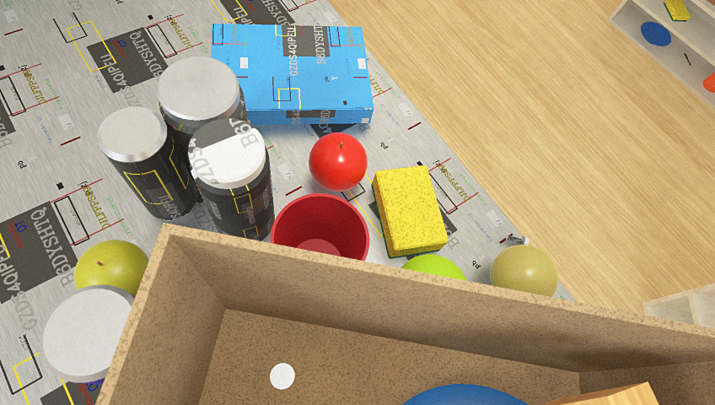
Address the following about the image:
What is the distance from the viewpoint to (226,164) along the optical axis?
332 mm

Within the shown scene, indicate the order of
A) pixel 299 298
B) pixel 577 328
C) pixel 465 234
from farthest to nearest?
pixel 465 234 > pixel 299 298 > pixel 577 328

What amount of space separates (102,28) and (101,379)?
17.81 inches

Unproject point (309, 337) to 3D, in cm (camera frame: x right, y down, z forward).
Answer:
(-4.7, 13.3, 43.2)

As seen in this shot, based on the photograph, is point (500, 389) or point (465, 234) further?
point (465, 234)

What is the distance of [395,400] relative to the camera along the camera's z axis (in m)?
0.419

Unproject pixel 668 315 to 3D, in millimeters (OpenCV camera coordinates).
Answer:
(999, 362, 1403)

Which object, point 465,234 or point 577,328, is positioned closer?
point 577,328

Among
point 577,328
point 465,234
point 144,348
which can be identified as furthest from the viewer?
point 465,234

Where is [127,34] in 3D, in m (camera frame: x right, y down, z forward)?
(-0.292, -0.214, 0.554)

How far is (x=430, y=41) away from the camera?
1.769 meters

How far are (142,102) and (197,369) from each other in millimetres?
323

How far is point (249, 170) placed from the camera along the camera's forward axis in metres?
0.333

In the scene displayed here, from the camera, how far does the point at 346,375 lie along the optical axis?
42.3 cm

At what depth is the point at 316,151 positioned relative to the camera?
0.464 meters

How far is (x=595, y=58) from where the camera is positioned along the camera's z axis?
1.859 metres

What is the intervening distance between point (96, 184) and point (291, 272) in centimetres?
31.9

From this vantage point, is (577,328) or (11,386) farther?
(11,386)

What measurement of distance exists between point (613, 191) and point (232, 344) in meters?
1.583

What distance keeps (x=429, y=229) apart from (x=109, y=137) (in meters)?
0.308

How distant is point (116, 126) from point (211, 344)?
0.206 m

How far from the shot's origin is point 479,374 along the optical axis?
44.0 centimetres

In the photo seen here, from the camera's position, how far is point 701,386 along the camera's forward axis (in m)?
0.314
